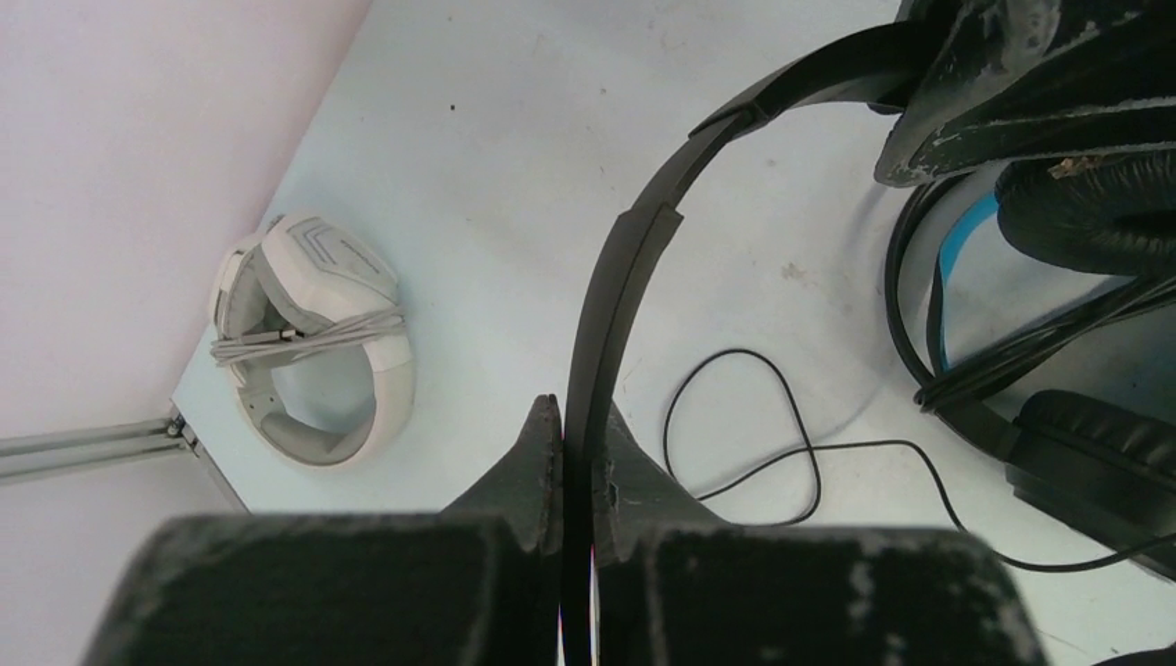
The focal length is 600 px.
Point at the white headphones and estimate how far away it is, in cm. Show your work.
Pixel: (304, 292)
Opposite edges: (261, 233), (371, 444)
Size in pixels = √((371 − 261)² + (444 − 233)²) = 238 px
True size ≈ 18.0 cm
Depth = focal length × true size / size in pixels = 600 × 18.0 / 238 = 45.4 cm
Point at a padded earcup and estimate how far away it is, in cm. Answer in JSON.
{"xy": [1087, 221], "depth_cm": 13.4}
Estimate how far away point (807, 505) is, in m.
0.373
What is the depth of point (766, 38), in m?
0.381
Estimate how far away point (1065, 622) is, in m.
0.318
